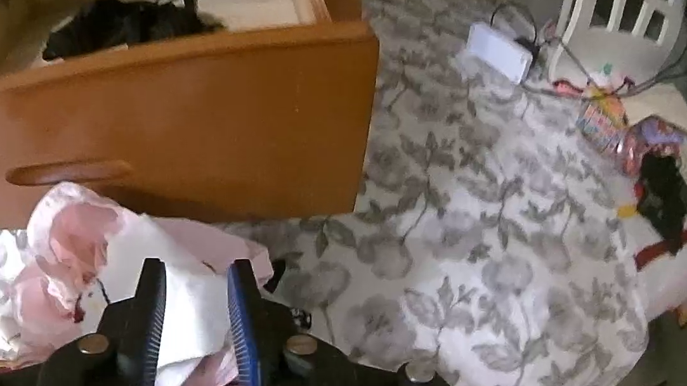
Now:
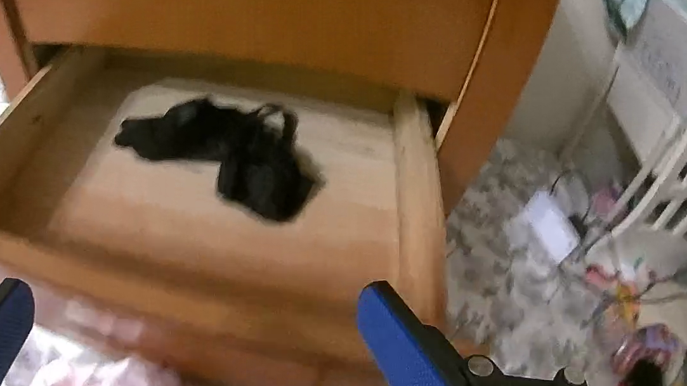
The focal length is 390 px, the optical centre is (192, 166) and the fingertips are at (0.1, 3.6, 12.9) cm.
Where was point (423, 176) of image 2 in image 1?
out of view
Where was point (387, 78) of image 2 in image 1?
out of view
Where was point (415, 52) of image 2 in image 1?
out of view
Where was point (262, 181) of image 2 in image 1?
[163, 30]
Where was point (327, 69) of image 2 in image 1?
out of view
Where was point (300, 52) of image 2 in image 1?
out of view
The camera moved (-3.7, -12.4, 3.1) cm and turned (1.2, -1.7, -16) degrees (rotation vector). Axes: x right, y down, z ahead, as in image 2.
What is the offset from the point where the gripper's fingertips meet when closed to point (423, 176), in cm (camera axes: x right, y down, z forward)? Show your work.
Match in image 1: out of view, so can't triangulate
Depth ~ 25.3 cm
Right of the camera ~ 17.1 cm
Down from the camera ~ 0.7 cm
From the fingertips = (right, down, depth) - fingertips = (17.1, 0.7, 25.3) - (0.1, 3.6, 12.9) = (17.0, -2.9, 12.4) cm
Between the fingers? no
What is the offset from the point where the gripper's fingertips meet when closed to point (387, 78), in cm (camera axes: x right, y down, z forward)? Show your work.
Match in image 1: out of view, so can't triangulate
Depth ~ 25.1 cm
Right of the camera ~ 14.0 cm
Down from the camera ~ -6.3 cm
From the fingertips = (right, down, depth) - fingertips = (14.0, -6.3, 25.1) - (0.1, 3.6, 12.9) = (13.9, -9.9, 12.2) cm
Between the fingers? no
